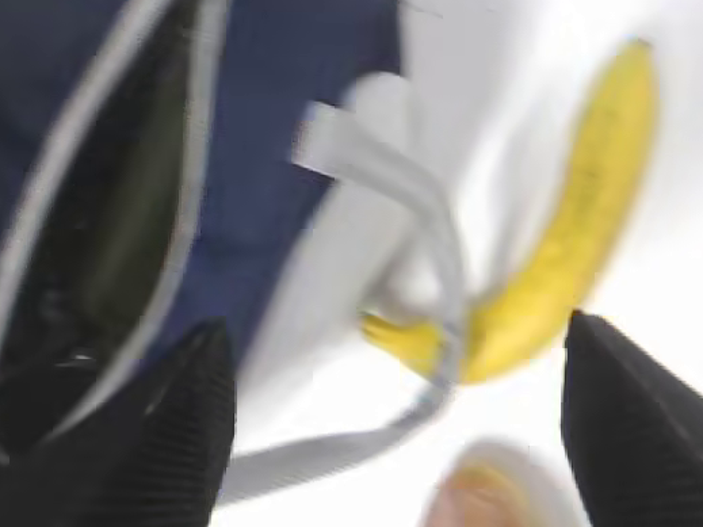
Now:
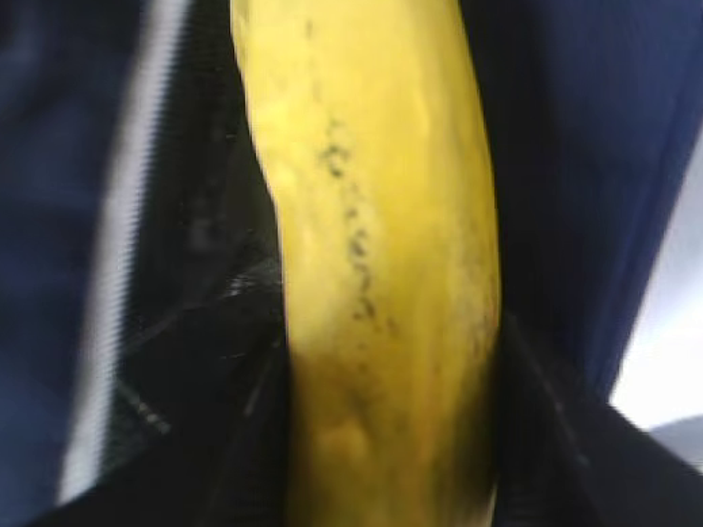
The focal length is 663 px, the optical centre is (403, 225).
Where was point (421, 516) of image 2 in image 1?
out of view
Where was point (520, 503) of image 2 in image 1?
on the gripper
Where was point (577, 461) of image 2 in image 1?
on the gripper
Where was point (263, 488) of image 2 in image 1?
on the gripper
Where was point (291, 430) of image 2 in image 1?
on the gripper
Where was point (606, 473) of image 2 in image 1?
on the gripper
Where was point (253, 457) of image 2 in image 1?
on the gripper
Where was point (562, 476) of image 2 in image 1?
on the gripper
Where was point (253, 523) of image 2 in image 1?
on the gripper
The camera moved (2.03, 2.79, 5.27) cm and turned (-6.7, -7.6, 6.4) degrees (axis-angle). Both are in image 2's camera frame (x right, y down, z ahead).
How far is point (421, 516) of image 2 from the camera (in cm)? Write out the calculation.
Match in image 1: out of view, so can't triangulate
Depth by eye ≈ 8.7 cm
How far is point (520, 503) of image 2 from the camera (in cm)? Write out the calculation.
Match in image 1: it moves with the camera, so can't triangulate
Depth by eye ≈ 9.9 cm
